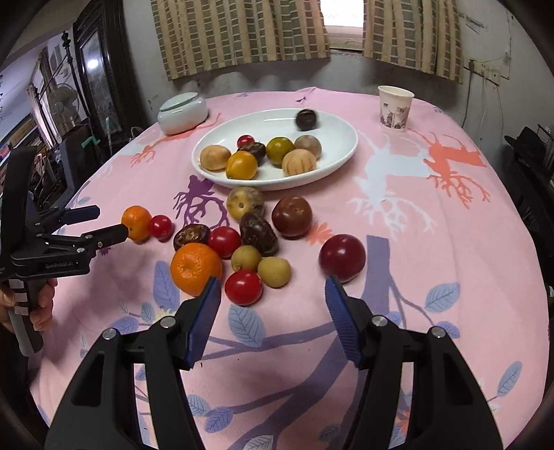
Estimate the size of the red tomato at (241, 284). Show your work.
Real span ≈ 3.0 cm
Edges: (233, 272), (254, 303)
Span in pixels = sqrt((254 - 233)^2 + (303 - 272)^2) = 37 px
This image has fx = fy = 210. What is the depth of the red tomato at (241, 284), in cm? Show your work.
Distance = focal length * real span / span in pixels = 210 * 3.0 / 37 = 17.0 cm
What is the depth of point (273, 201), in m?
0.25
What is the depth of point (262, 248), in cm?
18.4
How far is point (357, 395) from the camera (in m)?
0.11
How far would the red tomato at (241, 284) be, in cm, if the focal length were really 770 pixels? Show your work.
Distance = focal length * real span / span in pixels = 770 * 3.0 / 37 = 62.4 cm
